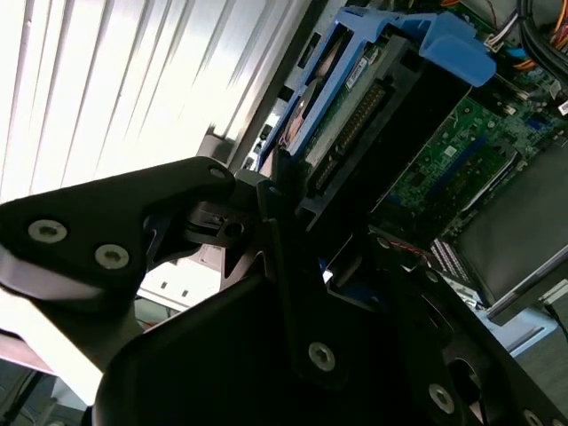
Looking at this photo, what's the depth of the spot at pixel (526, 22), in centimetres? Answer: 32.3
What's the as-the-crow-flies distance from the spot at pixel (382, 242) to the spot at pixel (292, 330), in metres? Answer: 0.066
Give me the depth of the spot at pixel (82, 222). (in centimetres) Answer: 7.3
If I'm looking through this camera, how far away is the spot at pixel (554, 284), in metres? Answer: 0.365
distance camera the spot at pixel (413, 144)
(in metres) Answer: 0.116
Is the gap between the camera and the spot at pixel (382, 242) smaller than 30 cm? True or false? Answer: true
